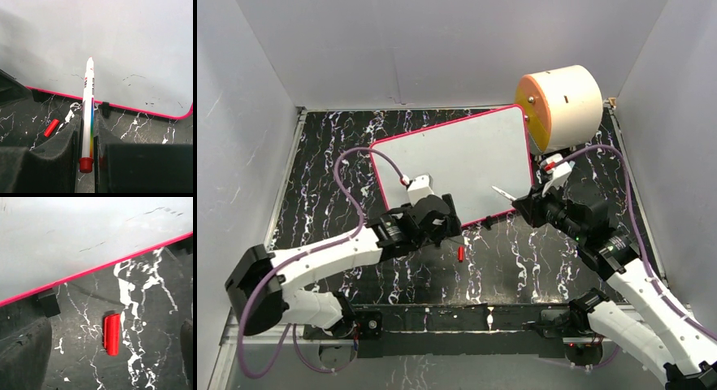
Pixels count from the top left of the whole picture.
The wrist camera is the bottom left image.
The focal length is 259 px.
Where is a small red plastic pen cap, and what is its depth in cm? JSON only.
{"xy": [111, 334], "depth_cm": 25.6}
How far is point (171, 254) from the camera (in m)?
0.28
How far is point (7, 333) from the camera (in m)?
0.23
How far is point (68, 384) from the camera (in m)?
0.25
